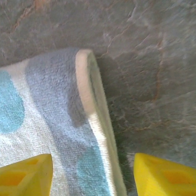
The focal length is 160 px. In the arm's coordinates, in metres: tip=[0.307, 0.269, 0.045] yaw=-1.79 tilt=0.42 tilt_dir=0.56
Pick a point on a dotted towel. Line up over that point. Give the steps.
Dotted towel: pixel (40, 126)
Going straight down, the gripper lands at: (96, 154)
Offset right in the picture: about -0.039 m
Offset up in the picture: about 0.015 m
Picture right, in the arm's axes = (cos(yaw), sin(yaw)) = (cos(-1.79), sin(-1.79)) = (-0.217, -0.976)
Picture up, in the arm's axes = (-sin(yaw), cos(yaw)) = (0.976, -0.217)
Move = offset right * picture right + offset up * picture up = -0.039 * (-0.217, -0.976) + 0.015 * (0.976, -0.217) = (0.023, 0.035) m
New position = tip + move = (0.307, 0.269) + (0.023, 0.035) = (0.330, 0.304) m
Length of the move = sqrt(0.023^2 + 0.035^2) = 0.042 m
Lined up already (within 0.02 m)? 0.042 >= 0.02, so no
